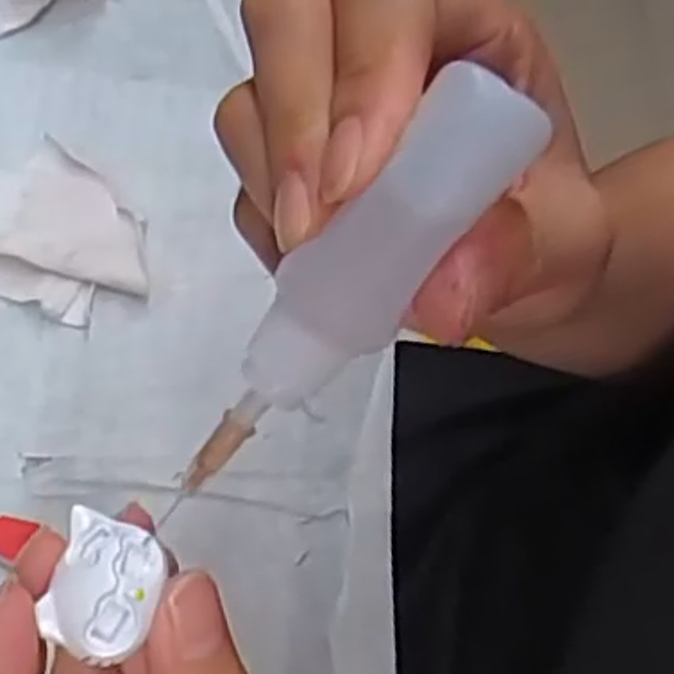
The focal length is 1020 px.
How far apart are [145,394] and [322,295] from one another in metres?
0.185

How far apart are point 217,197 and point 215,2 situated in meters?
0.118

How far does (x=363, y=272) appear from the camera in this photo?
6.59 inches

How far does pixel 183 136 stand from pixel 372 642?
20.6cm

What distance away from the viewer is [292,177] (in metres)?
0.177

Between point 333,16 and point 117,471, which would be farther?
point 117,471

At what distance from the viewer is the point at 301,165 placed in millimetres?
177

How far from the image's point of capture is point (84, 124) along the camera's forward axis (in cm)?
39.4

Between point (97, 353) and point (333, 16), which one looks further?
point (97, 353)

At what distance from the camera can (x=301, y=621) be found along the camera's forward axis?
318 mm

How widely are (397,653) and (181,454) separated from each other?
0.291ft

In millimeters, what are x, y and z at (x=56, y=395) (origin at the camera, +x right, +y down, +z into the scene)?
(-95, 20, 336)

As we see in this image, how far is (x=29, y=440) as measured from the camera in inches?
12.83

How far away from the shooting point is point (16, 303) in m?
0.349

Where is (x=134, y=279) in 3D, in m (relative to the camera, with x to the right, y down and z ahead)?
(-0.073, -0.020, 0.359)

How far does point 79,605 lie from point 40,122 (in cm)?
25.6

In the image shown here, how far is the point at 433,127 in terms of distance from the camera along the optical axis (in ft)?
0.530

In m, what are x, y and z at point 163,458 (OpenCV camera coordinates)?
(-0.057, 0.040, 0.330)

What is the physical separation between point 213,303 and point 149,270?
0.028 meters

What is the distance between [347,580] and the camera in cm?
32.6
